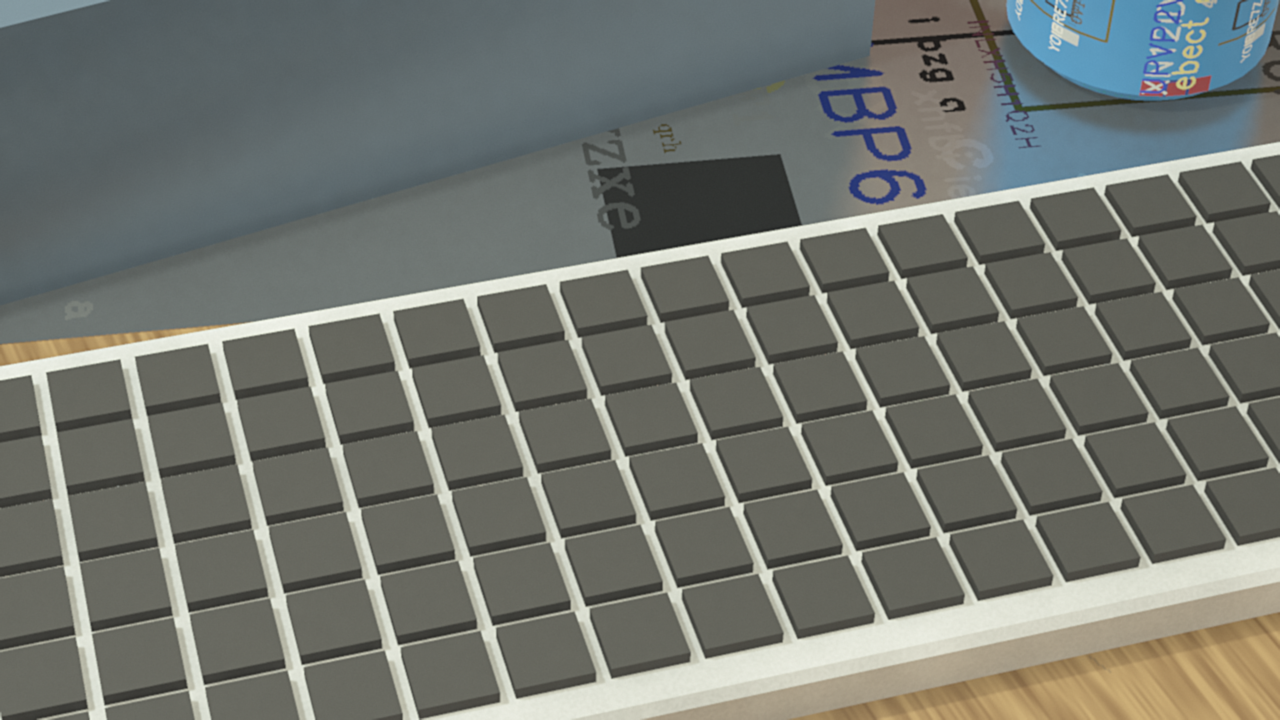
What distance is the surface at (129, 342) from the camera at?
a: 11 inches b: 23 inches
Answer:
b: 23 inches
what depth is the surface at (662, 477) at
a: 9 inches b: 21 inches
Answer:
b: 21 inches
what is distance of the surface at (1100, 271) to the camera
a: 23 inches b: 118 inches c: 39 inches d: 68 inches
Answer:
a: 23 inches
If you measured straight from the surface at (580, 337) to the surface at (159, 474) with a ruler, what would you get?
a: 4 inches b: 6 inches
Answer:
a: 4 inches
